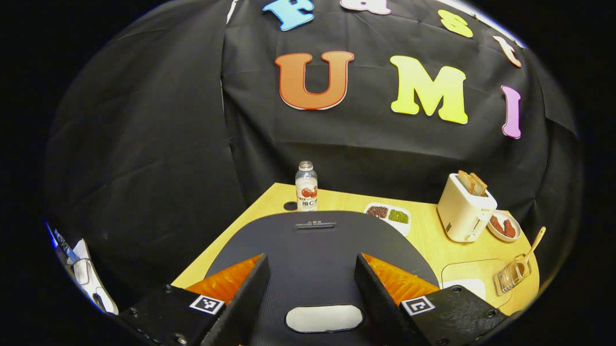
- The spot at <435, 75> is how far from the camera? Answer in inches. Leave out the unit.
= 19.2
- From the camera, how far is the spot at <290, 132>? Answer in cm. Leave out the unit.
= 73.7
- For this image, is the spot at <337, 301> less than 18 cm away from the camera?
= Yep.
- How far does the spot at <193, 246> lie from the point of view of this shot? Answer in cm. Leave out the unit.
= 71.3
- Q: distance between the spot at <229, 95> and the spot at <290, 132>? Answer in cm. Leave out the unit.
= 36.3
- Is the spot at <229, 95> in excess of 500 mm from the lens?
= Yep.
